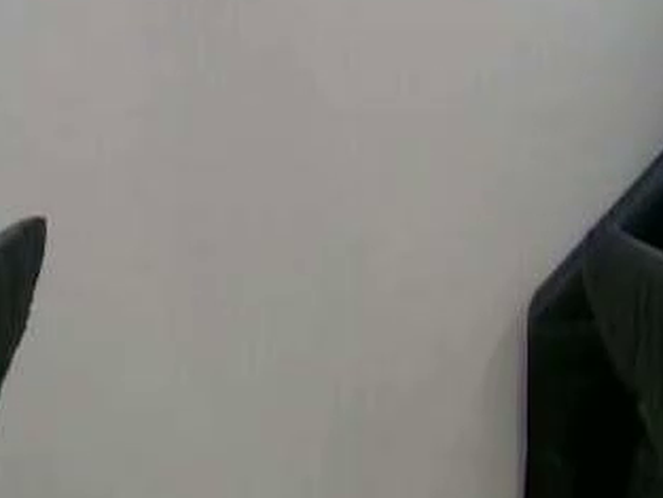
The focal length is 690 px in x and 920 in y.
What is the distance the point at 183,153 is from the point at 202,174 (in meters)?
0.017

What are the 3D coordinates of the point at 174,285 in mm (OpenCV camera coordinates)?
(-108, 18, 464)

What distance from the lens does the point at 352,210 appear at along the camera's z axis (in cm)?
45.9

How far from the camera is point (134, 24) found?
1.429ft

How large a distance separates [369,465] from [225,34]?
0.241 m

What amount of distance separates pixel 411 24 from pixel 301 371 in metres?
0.187

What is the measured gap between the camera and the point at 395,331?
0.471 metres

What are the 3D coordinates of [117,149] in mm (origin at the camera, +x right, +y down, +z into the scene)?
(-144, -50, 448)

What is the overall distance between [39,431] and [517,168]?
1.177 ft

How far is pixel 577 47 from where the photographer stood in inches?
17.57

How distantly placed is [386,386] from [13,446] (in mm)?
271

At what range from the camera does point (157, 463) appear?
48.3cm

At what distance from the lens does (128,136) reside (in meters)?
0.447

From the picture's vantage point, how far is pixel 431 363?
1.559 feet

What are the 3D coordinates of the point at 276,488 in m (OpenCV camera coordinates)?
(-0.040, 0.127, 0.488)

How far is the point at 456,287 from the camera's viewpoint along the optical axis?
46.8 cm

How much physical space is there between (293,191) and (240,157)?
1.53 inches

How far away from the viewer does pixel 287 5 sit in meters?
0.437
